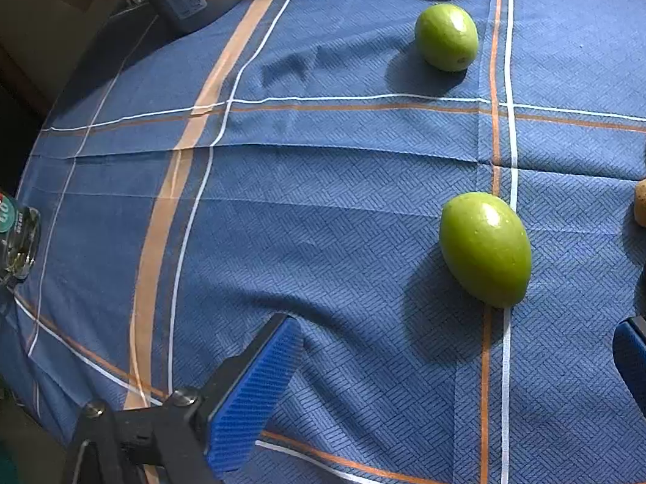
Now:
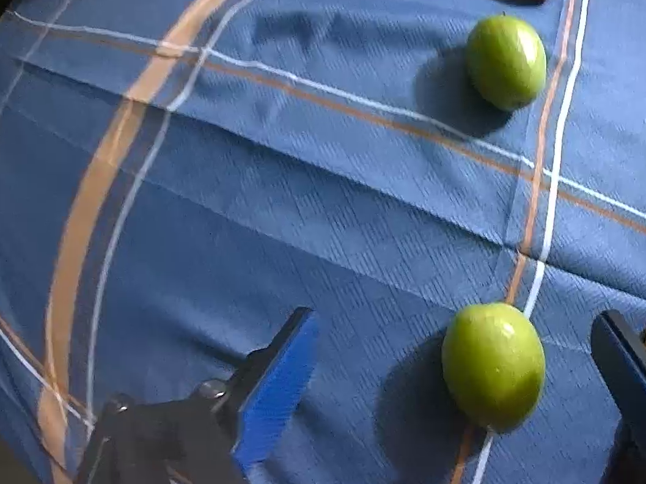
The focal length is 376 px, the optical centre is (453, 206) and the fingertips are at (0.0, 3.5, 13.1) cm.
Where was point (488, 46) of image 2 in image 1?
[427, 30]
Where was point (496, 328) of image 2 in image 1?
[476, 211]
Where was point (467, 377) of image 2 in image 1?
[463, 260]
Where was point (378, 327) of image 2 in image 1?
[393, 247]
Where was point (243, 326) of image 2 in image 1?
[289, 275]
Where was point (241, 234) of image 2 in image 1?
[280, 210]
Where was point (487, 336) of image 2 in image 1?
[469, 219]
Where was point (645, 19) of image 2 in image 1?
out of view
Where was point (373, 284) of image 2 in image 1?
[383, 216]
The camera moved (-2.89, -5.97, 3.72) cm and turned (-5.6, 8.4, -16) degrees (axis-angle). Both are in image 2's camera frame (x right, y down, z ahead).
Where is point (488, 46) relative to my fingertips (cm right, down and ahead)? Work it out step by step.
In image 1: (427, 30)
Lens distortion: too large to triangulate
Depth ≈ 16.0 cm
Right of the camera ≈ 1.6 cm
Down from the camera ≈ -7.3 cm
From the fingertips = (right, down, depth) - fingertips = (1.6, -7.3, 16.0) - (0.0, 3.5, 13.1) = (1.6, -10.8, 2.9) cm
Between the fingers? no
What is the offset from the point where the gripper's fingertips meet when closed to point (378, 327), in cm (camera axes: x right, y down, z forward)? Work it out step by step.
In image 1: (393, 247)
Lens distortion: small
Corrected for the turn = (393, 247) rotated by (5.6, -8.4, 16) degrees = (331, 185)
Shift in y = 185 - 327 = -142 px
Pixels from centre = 185 - 206 = -21 px
Depth = (focal length * move down - pixels from centre * move ahead) / shift = (376 * (-5.97) - (-21) * 3.72) / (-142) = (-2244.72 - (-78.12)) / (-142) = -2166.6 / (-142) = 15.3 cm
Right of the camera ≈ -3.2 cm
Down from the camera ≈ 5.2 cm
From the fingertips = (right, down, depth) - fingertips = (-3.2, 5.2, 15.3) - (0.0, 3.5, 13.1) = (-3.2, 1.7, 2.2) cm
Between the fingers? no
